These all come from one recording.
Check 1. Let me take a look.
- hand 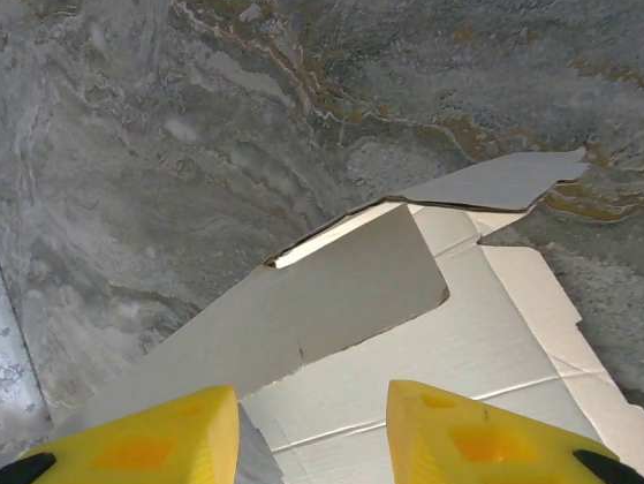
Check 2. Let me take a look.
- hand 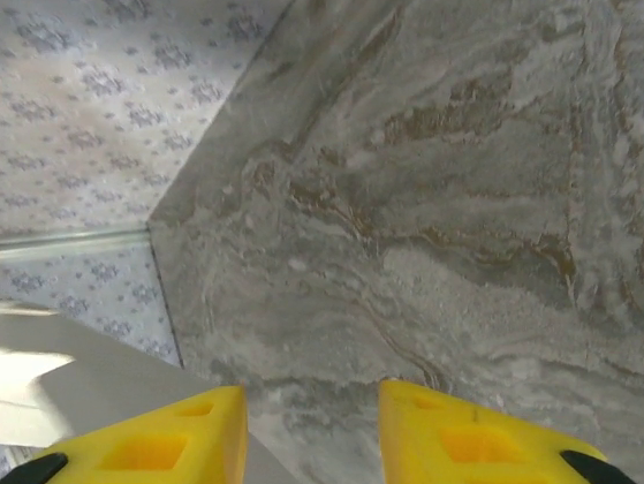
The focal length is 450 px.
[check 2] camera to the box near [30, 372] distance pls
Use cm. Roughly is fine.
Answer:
~19 cm
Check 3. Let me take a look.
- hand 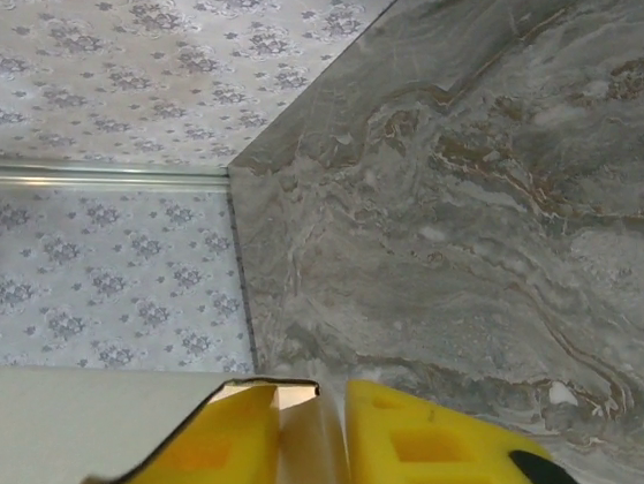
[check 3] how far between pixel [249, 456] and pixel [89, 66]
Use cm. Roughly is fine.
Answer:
~54 cm
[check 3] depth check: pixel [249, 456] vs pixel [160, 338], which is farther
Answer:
Pixel [160, 338]
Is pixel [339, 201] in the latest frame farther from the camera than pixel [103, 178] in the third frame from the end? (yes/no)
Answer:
Yes
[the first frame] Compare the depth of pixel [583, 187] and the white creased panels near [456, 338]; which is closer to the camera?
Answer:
Pixel [583, 187]
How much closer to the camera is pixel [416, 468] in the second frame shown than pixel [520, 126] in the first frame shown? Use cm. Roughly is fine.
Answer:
12 cm
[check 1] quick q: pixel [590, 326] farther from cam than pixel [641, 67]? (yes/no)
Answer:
Yes
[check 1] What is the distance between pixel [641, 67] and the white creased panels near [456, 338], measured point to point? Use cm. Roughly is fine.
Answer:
~14 cm
